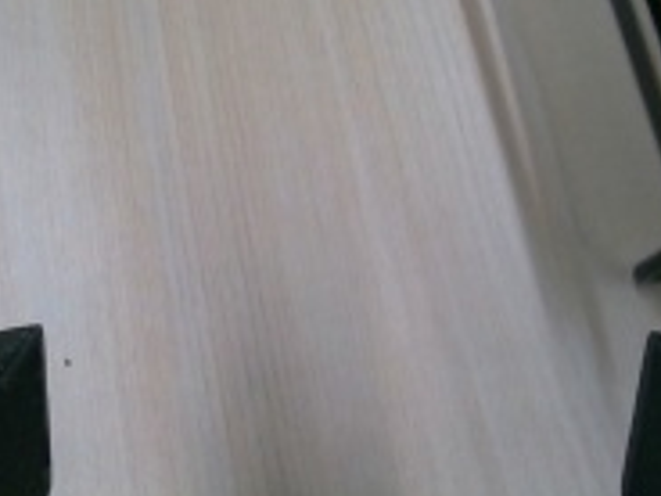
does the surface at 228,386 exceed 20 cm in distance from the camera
No.
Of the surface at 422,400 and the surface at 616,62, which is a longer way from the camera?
The surface at 616,62.
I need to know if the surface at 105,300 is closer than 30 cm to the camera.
Yes.
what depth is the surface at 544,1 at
19.7 cm.
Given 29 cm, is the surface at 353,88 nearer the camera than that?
Yes.
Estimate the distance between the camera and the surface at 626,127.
18.8 cm.
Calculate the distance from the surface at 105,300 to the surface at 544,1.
12.5 cm.
